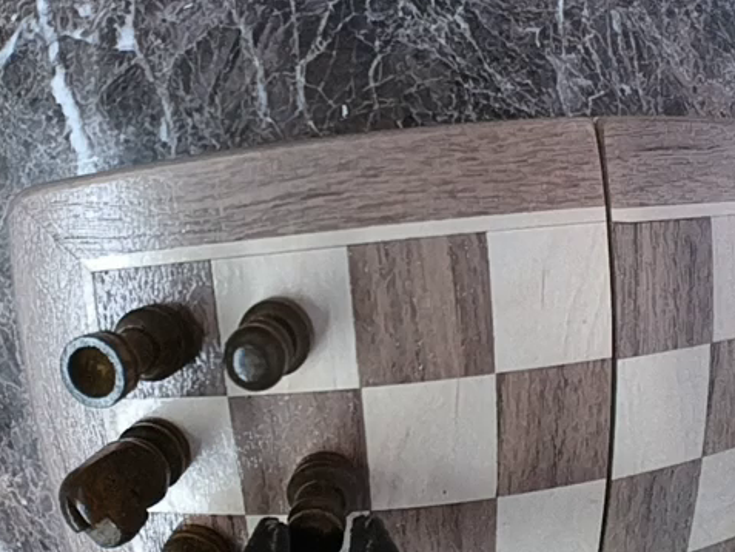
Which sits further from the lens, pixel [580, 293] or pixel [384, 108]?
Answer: pixel [384, 108]
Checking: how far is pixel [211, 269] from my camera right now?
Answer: roughly 110 millimeters
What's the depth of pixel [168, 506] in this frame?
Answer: roughly 115 millimeters
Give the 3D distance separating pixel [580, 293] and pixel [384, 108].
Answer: roughly 67 millimeters
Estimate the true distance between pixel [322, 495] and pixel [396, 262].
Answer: roughly 50 millimeters
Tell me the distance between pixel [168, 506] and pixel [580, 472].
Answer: roughly 100 millimeters
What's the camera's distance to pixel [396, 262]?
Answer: roughly 110 millimeters
